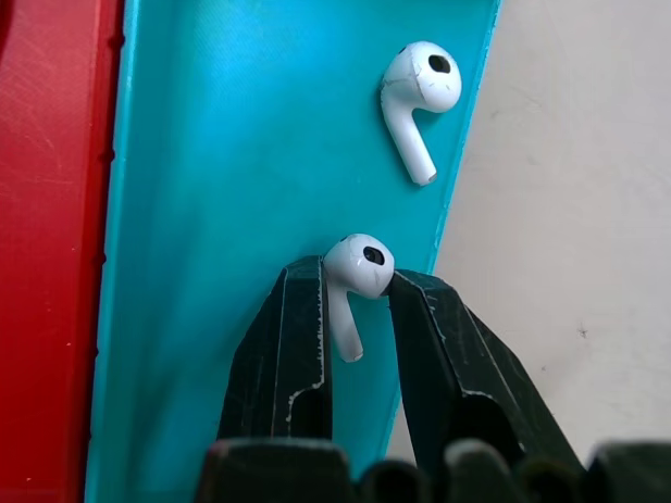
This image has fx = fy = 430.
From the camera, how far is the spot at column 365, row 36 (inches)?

4.1 inches.

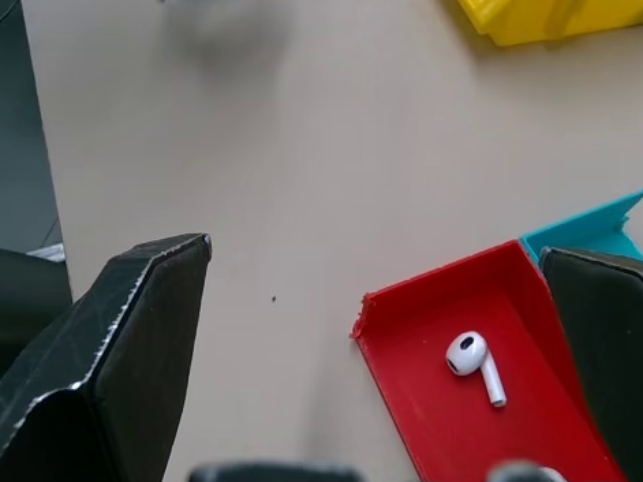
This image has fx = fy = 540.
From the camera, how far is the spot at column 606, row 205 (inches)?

9.1 inches.

